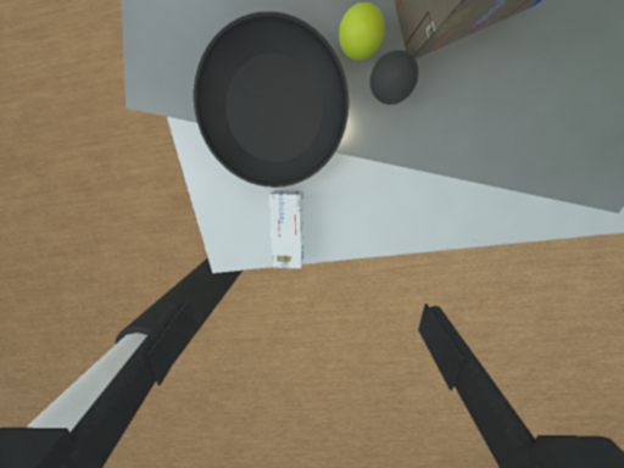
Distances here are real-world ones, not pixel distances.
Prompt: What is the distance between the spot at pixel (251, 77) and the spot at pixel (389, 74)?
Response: 0.137m.

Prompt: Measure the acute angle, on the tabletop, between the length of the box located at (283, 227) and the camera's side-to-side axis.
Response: 90 deg.

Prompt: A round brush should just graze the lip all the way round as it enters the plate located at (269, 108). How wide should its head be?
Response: 0.150m.

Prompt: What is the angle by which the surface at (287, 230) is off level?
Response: 0 deg.

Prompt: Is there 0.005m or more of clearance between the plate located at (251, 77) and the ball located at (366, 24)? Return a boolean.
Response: True

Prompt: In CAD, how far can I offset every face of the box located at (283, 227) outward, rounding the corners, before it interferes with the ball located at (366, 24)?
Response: 0.135m.

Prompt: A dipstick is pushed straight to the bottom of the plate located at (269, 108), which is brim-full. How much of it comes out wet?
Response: 0.017m.

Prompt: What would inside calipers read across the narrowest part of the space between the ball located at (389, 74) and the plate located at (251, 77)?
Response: 0.021m.

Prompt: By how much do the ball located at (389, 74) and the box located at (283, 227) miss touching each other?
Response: 0.118m.

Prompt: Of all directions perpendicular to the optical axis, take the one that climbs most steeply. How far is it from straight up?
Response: 71 deg.

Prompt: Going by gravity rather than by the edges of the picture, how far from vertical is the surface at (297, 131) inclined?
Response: 90 deg.

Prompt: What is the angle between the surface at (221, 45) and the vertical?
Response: 47 deg.

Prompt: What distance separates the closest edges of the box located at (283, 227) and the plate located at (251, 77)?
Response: 0.006m.

